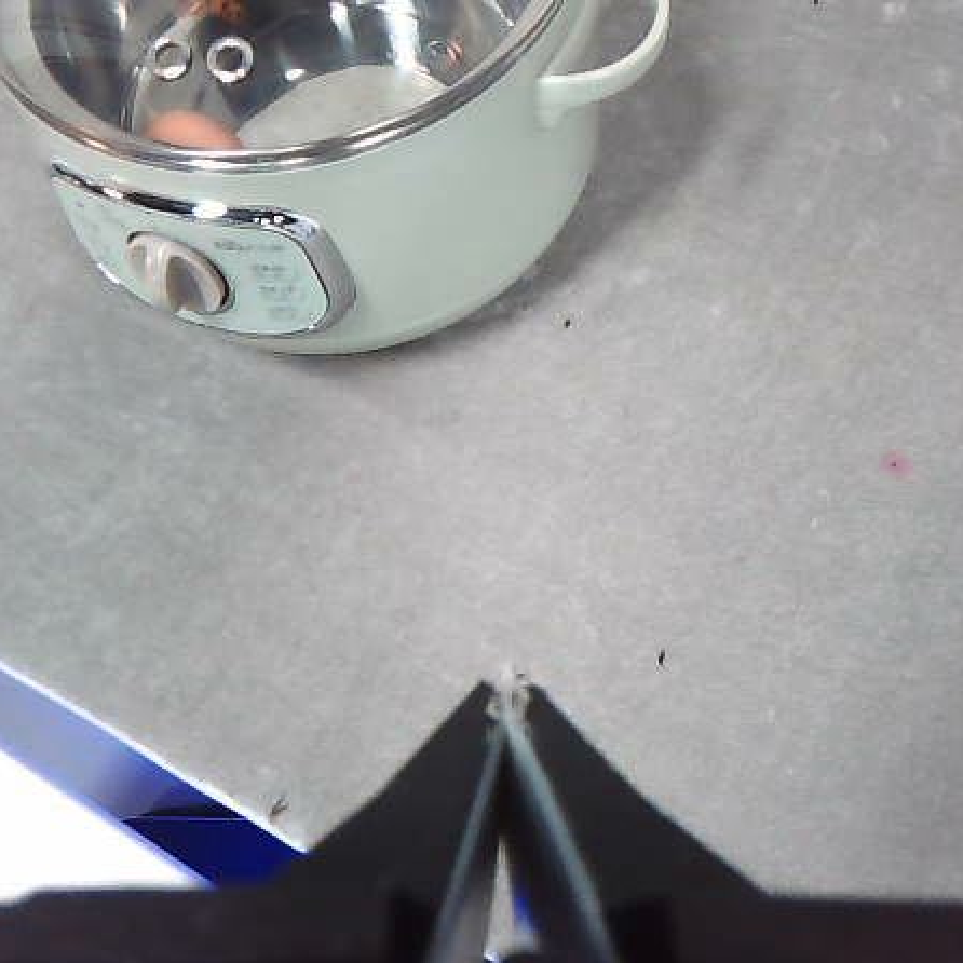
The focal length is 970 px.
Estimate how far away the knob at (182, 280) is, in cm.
35.5
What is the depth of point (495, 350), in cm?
45.3
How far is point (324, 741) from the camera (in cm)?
38.9
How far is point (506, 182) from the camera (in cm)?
37.9
